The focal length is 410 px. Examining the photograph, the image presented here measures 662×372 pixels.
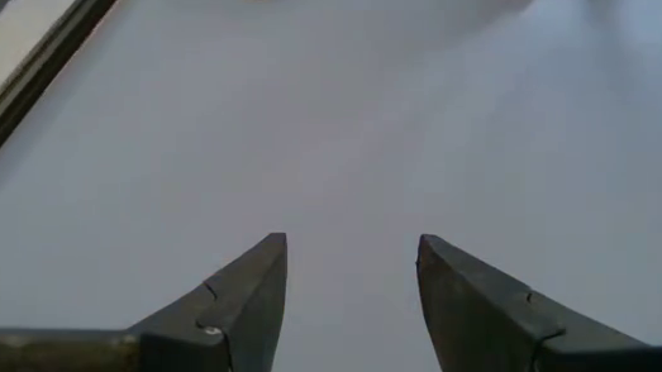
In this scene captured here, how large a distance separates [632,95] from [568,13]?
111mm

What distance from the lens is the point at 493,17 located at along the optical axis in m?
0.424

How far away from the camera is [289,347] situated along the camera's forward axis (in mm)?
264

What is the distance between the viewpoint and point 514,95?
1.238ft

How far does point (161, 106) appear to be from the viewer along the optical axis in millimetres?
341

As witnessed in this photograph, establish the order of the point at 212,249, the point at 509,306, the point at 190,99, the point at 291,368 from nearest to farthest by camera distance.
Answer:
the point at 509,306 → the point at 291,368 → the point at 212,249 → the point at 190,99

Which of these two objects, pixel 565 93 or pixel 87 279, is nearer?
pixel 87 279

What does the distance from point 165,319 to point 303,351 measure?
0.718 feet

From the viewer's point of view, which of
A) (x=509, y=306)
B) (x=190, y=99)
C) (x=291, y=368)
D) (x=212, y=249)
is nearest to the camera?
(x=509, y=306)

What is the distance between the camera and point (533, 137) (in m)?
0.358

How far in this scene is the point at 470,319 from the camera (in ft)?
0.242

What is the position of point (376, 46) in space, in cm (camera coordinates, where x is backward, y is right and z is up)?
(-39.3, 4.3, 13.4)

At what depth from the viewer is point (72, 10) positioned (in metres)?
0.369

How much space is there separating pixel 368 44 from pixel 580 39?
8.40 inches

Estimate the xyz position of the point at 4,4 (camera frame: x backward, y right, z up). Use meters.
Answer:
(-1.550, -1.318, 0.733)

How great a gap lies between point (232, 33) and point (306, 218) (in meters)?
0.203

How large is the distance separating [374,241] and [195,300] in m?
0.241

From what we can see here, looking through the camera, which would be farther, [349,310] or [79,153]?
[79,153]

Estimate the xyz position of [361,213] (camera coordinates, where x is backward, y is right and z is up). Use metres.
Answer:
(-0.311, 0.022, -0.020)

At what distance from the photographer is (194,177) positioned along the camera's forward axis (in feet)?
1.027

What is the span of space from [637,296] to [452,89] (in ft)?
0.690

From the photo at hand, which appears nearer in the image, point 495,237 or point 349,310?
point 349,310

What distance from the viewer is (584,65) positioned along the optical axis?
403 millimetres
